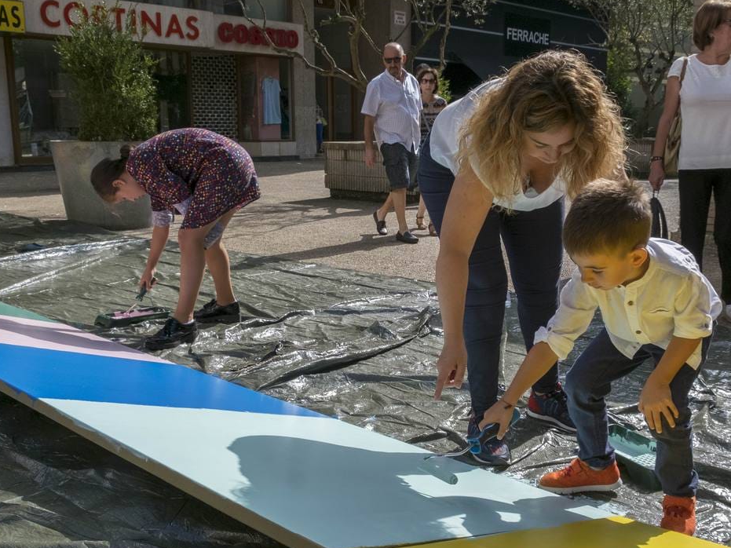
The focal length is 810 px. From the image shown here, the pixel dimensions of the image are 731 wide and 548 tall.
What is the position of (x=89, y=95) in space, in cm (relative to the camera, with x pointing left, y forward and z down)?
(260, 793, -168)

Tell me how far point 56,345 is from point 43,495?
1.27 metres

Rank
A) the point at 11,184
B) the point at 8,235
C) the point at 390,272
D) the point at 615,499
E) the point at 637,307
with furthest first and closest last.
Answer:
the point at 11,184
the point at 8,235
the point at 390,272
the point at 615,499
the point at 637,307

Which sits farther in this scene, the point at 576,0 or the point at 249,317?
the point at 576,0

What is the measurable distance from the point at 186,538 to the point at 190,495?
0.75 ft

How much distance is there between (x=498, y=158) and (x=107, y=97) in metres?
6.52

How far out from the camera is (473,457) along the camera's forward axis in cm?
284

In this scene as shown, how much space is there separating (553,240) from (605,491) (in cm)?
90

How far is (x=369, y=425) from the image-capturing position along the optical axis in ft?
10.6

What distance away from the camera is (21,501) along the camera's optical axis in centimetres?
235

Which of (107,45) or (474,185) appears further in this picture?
(107,45)

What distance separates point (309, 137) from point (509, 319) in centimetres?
1692

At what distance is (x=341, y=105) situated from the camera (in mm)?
23028

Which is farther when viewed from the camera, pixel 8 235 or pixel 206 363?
pixel 8 235

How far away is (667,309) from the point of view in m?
2.07

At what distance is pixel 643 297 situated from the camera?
6.82 ft

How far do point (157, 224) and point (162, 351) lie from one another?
2.30 feet

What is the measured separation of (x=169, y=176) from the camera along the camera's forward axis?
423 cm

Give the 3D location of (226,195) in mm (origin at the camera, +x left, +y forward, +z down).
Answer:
(716, 4292, -408)

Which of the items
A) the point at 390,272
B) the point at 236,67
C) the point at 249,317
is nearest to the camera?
the point at 249,317

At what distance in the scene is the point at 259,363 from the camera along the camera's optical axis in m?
3.97

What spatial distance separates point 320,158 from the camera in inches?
835

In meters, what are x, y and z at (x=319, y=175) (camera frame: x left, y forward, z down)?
(0.85, 15.36, -1.84)
